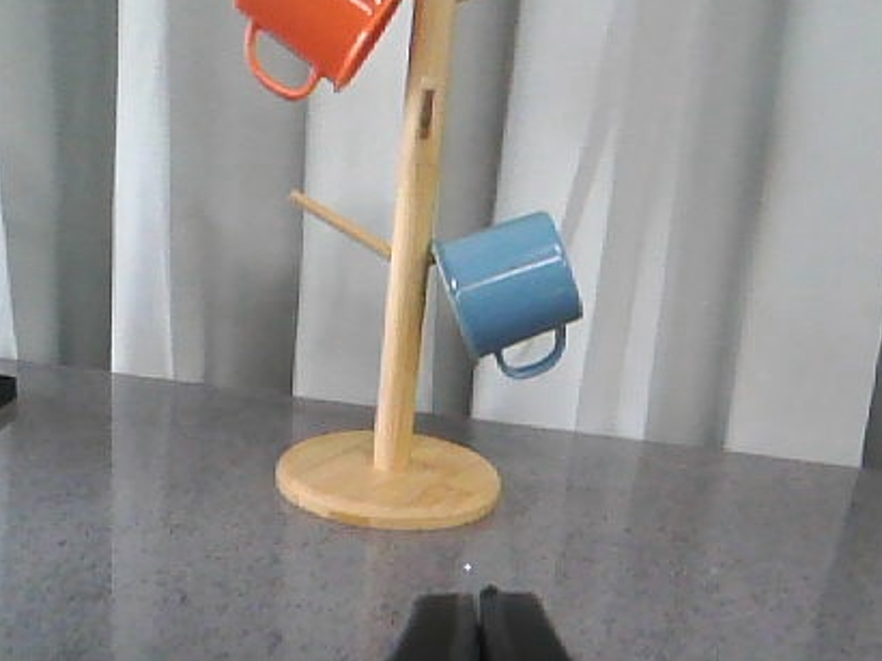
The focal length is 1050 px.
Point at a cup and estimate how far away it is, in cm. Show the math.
Pixel: (506, 276)
Opposite edges: (456, 318), (572, 279)
Size in the image = sqrt((572 - 456)^2 + (318 - 279)^2) = 122 px
Real size: about 6.7 cm
Depth = focal length * real size / size in the image = 1050 * 6.7 / 122 = 57.7 cm
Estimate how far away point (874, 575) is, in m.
0.57
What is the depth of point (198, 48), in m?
0.72
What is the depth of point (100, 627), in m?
0.44
